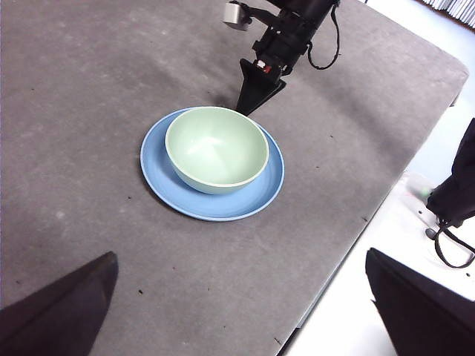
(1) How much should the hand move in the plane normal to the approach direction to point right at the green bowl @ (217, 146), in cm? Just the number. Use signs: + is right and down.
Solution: [-4.0, 6.0]
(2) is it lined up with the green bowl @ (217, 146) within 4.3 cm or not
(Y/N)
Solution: N
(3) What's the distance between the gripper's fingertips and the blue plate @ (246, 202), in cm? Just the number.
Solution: 33.4
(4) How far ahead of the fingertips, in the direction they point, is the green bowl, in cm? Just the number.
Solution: 38.4
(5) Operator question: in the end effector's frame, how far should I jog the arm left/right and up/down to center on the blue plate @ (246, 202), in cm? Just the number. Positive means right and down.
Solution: [0.4, 11.9]
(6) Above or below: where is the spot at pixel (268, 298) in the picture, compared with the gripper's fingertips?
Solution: below
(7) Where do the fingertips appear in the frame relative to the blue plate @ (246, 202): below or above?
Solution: below
